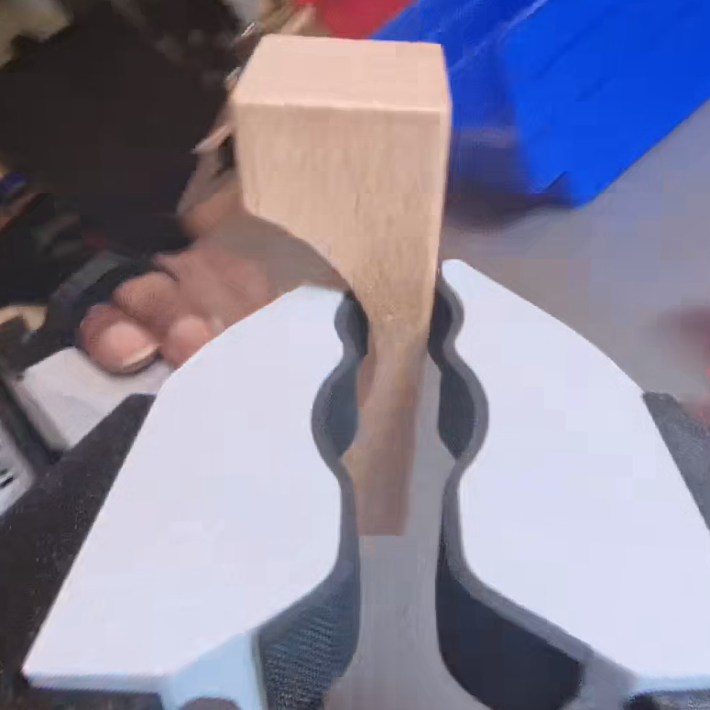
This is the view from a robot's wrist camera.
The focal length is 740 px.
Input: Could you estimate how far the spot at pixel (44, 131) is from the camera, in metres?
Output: 1.153 metres.
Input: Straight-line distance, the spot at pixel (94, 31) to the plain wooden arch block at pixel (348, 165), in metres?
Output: 1.397 metres.
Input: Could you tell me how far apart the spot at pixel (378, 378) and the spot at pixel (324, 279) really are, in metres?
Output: 0.019 metres.
